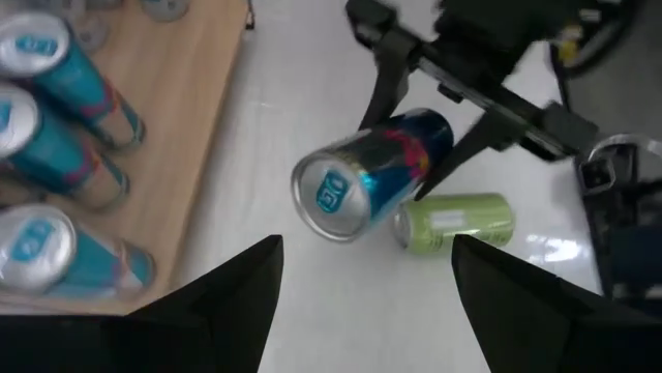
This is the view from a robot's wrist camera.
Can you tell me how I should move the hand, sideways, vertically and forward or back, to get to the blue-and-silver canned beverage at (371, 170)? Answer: 1.1 cm to the right, then 0.2 cm up, then 8.4 cm forward
